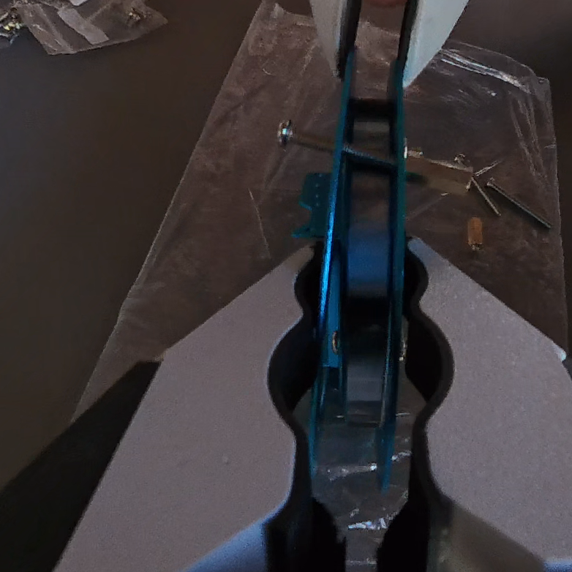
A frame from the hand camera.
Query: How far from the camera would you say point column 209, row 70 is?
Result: around 12.4 in
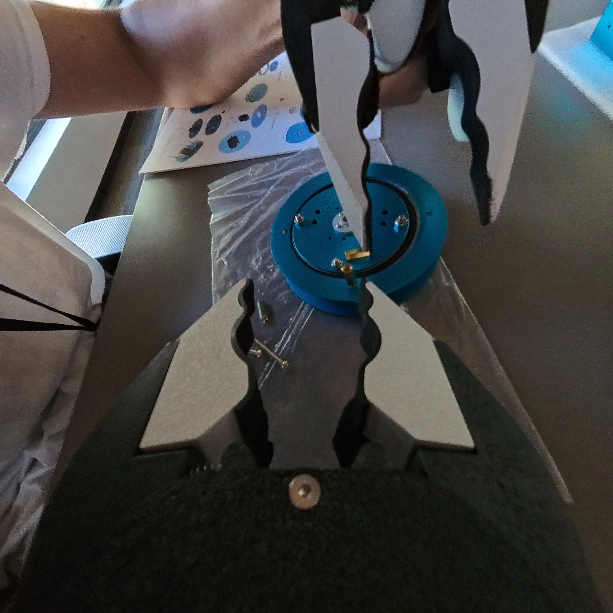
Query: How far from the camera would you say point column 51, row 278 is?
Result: around 12.9 in
